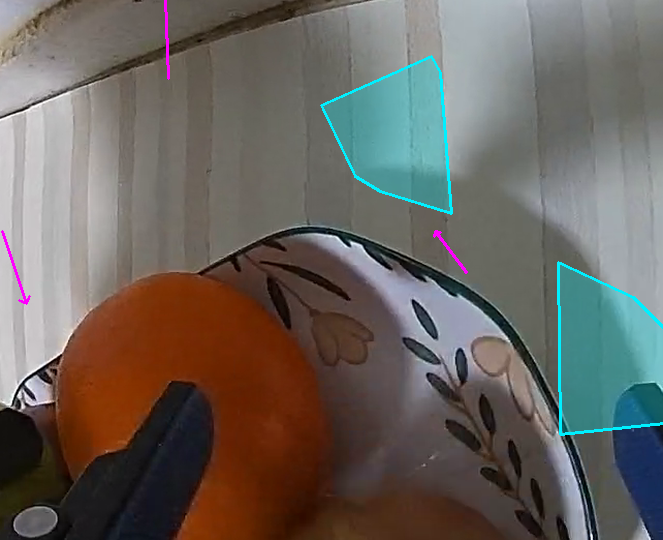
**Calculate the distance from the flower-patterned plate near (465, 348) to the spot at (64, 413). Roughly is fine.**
About 100 mm

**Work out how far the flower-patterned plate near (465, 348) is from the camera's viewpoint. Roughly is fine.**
About 142 mm

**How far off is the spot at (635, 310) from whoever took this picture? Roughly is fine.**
About 142 mm

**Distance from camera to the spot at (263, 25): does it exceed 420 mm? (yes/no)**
No

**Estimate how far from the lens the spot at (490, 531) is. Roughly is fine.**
About 135 mm

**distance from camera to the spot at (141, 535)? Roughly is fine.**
About 83 mm

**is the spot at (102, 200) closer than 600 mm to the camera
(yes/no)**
Yes

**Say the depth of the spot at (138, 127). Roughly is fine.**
About 242 mm

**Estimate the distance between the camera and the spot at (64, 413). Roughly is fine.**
About 149 mm

